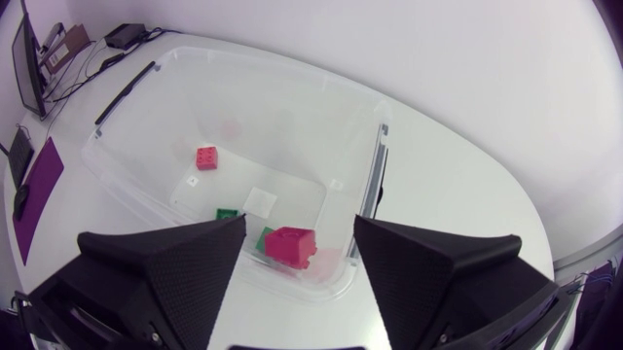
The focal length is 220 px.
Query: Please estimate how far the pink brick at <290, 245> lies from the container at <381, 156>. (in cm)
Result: I'd say 12 cm.
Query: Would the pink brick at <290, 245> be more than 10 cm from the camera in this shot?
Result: Yes
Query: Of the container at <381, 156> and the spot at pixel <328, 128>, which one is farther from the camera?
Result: I'd go with the spot at pixel <328, 128>.
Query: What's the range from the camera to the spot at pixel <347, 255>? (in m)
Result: Close to 0.14 m.
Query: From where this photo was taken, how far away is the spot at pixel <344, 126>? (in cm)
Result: I'd estimate 24 cm.
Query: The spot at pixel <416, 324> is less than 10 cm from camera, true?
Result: Yes
